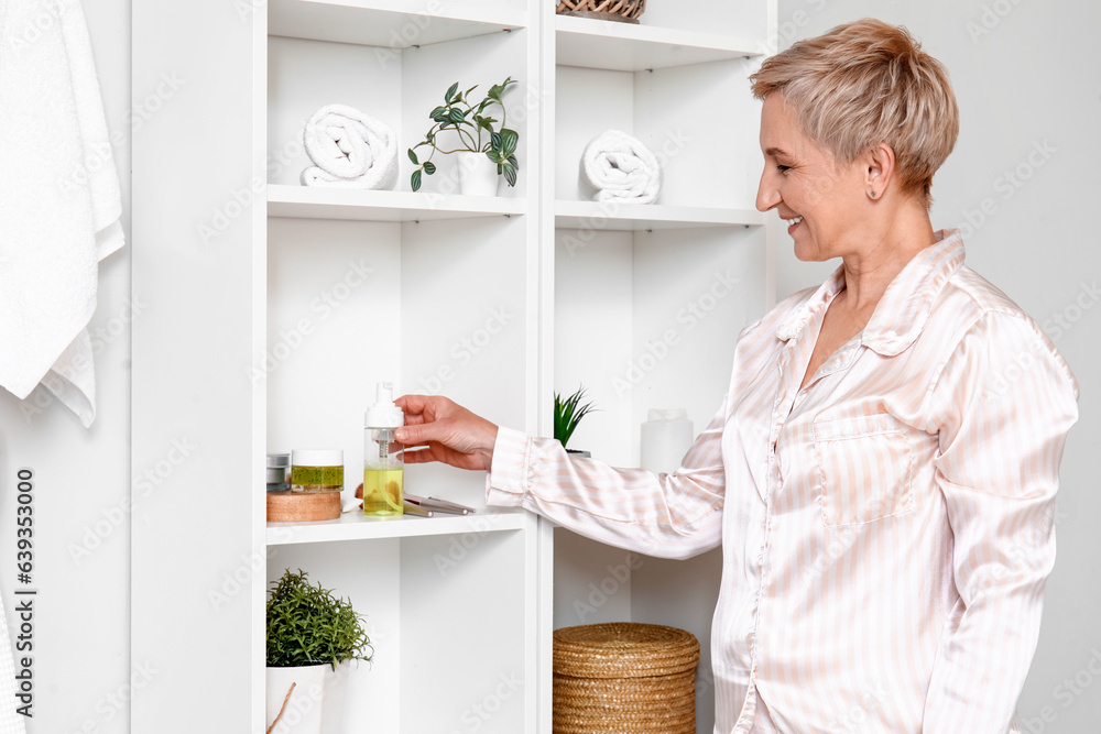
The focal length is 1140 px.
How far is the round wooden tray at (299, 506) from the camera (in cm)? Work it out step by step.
Edges: (266, 506), (341, 506)
Real size ~ 9.1 cm
Apparent size = 341 - 266 = 75 px
Distance = focal length * real size / apparent size = 1140 * 9.1 / 75 = 138.3 cm
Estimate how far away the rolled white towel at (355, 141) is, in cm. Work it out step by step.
Edges: (303, 144), (396, 144)
Real size ~ 11.8 cm
Apparent size = 396 - 303 = 93 px
Distance = focal length * real size / apparent size = 1140 * 11.8 / 93 = 144.6 cm
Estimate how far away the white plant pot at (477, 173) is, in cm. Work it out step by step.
Edges: (477, 152), (477, 196)
Real size ~ 5.8 cm
Apparent size = 196 - 152 = 44 px
Distance = focal length * real size / apparent size = 1140 * 5.8 / 44 = 150.3 cm
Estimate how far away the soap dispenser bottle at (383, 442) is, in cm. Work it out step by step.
Edges: (381, 381), (380, 516)
Real size ~ 17.3 cm
Apparent size = sqrt((381 - 380)**2 + (516 - 381)**2) = 135 px
Distance = focal length * real size / apparent size = 1140 * 17.3 / 135 = 146.1 cm
